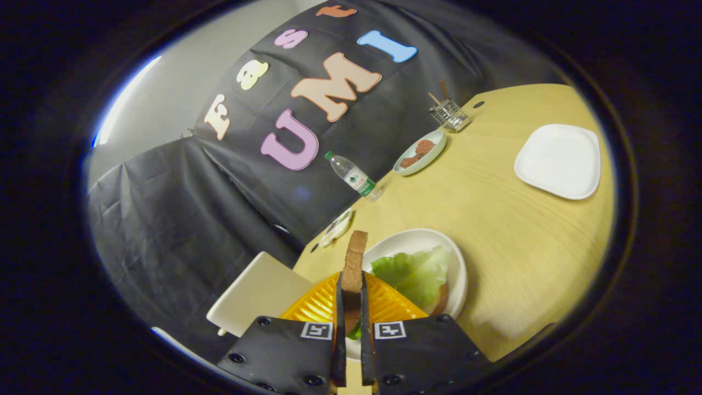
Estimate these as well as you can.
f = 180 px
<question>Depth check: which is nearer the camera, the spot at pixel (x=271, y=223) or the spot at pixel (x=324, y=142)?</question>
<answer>spot at pixel (x=324, y=142)</answer>
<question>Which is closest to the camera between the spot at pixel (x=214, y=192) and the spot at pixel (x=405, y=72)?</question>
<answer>spot at pixel (x=405, y=72)</answer>
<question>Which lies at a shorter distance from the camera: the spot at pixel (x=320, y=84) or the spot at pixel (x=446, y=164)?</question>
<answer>spot at pixel (x=446, y=164)</answer>
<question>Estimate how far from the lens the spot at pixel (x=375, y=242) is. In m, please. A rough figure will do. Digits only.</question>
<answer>0.37</answer>
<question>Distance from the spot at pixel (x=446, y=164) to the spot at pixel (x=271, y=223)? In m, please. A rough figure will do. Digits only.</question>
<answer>1.00</answer>
